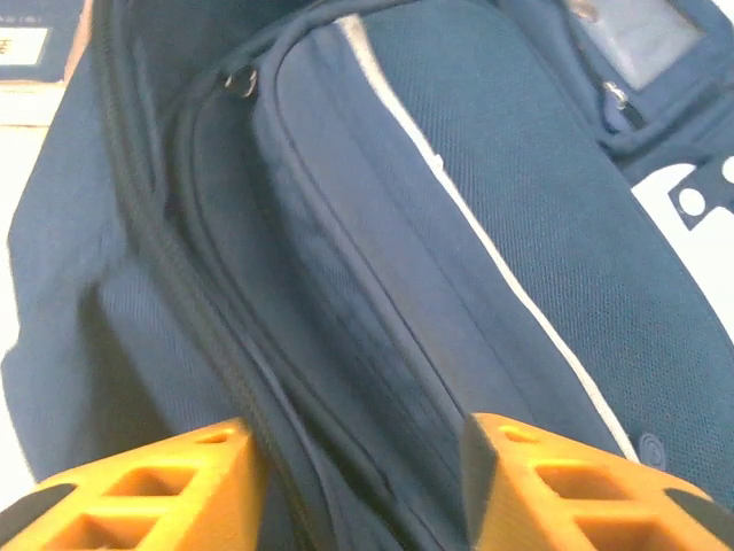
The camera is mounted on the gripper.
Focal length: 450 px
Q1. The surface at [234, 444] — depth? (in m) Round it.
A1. about 0.08 m

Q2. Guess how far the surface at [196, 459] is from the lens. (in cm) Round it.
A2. about 7 cm

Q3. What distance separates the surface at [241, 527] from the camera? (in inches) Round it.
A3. about 3 in

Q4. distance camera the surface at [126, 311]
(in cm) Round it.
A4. about 11 cm

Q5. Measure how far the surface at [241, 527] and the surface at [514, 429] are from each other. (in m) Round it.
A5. about 0.05 m

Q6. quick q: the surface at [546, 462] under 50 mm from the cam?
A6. no

